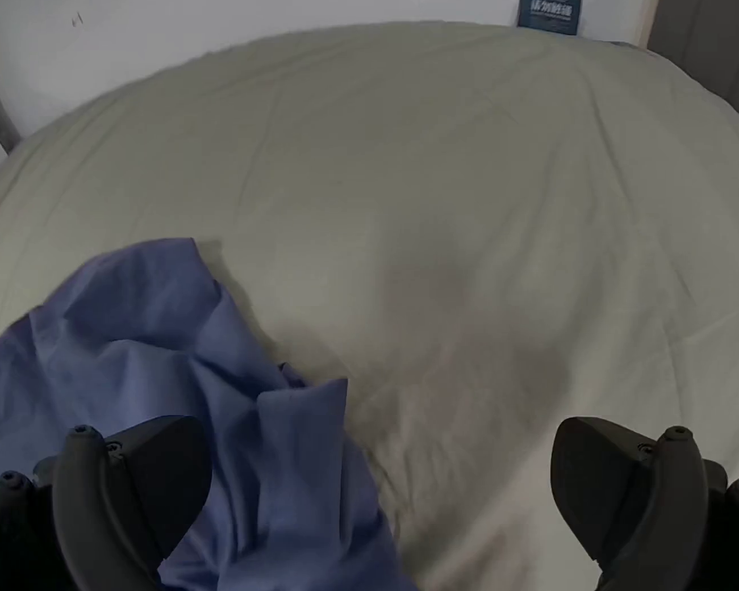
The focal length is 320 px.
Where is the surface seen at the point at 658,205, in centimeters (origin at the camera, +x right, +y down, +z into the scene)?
(23.9, -7.0, 18.7)

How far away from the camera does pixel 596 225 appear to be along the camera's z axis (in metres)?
0.185

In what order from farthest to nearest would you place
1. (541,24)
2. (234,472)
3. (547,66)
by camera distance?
(541,24)
(547,66)
(234,472)

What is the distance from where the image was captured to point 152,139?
0.316m

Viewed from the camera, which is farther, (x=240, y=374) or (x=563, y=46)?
(x=563, y=46)

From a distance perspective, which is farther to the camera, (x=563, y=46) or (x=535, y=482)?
(x=563, y=46)

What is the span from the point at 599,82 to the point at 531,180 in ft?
0.946

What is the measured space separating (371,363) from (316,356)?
0.029 m

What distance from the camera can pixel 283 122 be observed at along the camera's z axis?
0.286 metres

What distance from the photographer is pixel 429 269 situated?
183mm

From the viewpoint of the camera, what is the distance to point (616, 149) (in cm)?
22.2

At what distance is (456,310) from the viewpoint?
169 mm

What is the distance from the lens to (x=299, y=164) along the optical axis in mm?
244

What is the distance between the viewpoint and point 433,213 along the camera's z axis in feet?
0.666

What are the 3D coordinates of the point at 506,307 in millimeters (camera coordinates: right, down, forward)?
(75, 7, 166)

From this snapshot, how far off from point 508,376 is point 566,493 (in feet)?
0.221

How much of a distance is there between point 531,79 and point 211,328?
0.423m

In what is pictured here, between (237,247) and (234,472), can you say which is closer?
(234,472)

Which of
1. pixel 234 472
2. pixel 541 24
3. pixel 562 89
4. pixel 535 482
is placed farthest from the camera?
pixel 541 24

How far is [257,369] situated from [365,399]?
2.61 inches

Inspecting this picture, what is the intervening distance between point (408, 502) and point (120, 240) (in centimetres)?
29.1

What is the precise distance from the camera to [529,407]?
0.140 m

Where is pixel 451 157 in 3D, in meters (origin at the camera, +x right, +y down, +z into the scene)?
(0.064, -0.107, 0.230)
